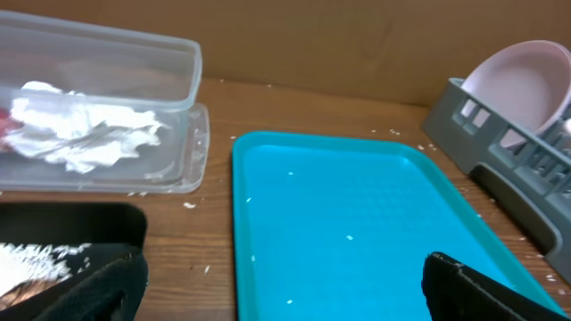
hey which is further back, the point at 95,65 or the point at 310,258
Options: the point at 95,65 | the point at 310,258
the point at 95,65

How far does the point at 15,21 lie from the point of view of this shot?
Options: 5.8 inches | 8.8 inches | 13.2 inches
13.2 inches

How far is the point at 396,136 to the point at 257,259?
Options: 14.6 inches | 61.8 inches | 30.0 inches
14.6 inches

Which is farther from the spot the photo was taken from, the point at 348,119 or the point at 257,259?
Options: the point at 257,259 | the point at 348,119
the point at 348,119

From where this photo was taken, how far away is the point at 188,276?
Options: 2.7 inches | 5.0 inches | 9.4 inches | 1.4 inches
9.4 inches

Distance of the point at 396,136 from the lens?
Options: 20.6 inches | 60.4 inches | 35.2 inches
20.6 inches

